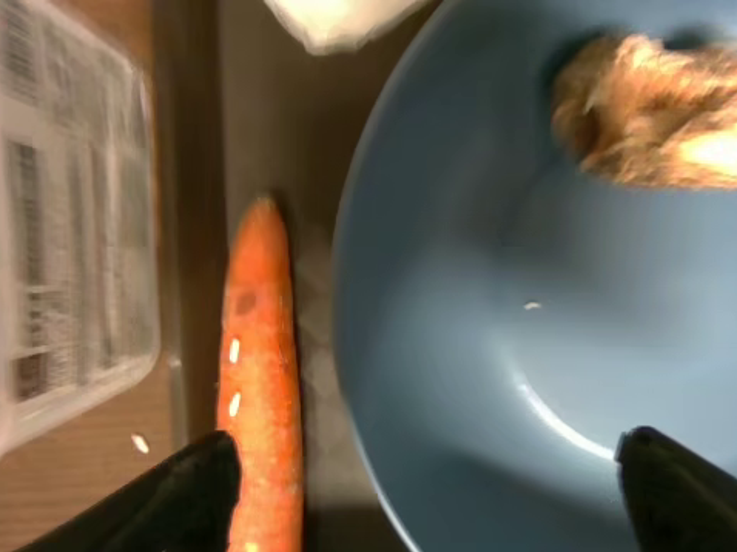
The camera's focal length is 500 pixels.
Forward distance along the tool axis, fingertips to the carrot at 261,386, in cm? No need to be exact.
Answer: 4 cm
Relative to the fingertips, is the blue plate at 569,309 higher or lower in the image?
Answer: higher
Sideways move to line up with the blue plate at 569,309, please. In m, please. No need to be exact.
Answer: right: 0.05 m
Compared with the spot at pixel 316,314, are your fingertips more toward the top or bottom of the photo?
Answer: bottom
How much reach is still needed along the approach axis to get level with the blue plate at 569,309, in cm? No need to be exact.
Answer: 7 cm
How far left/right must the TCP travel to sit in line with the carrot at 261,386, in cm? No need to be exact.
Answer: left: 5 cm
